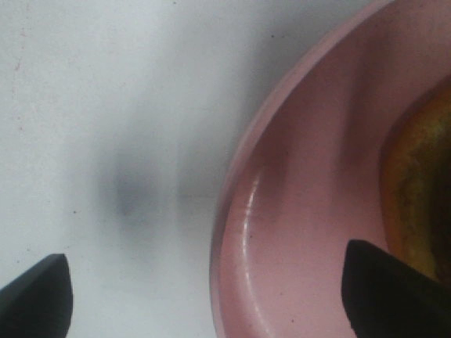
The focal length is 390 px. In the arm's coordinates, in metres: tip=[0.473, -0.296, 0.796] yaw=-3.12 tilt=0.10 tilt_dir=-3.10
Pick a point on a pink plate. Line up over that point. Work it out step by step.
Pink plate: pixel (300, 195)
Spot straight below the gripper: (189, 219)
Offset right in the picture ≈ 0.044 m
Offset up in the picture ≈ 0.009 m
Picture right, in the arm's axes = (cos(yaw), sin(yaw)) = (cos(-3.12), sin(-3.12)) = (-1.000, -0.022)
Picture up, in the arm's axes = (-sin(yaw), cos(yaw)) = (0.022, -1.000)
Move = offset right × picture right + offset up × picture up = 0.044 × (-1.000, -0.022) + 0.009 × (0.022, -1.000) = (-0.044, -0.010) m
Target = tip + move = (0.473, -0.296) + (-0.044, -0.010) = (0.429, -0.306) m
Length of the move = √((-0.044)² + (-0.010)²) = 0.045 m
Lined up to begin with (within 0.02 m)? 0.045 ≥ 0.02, so no
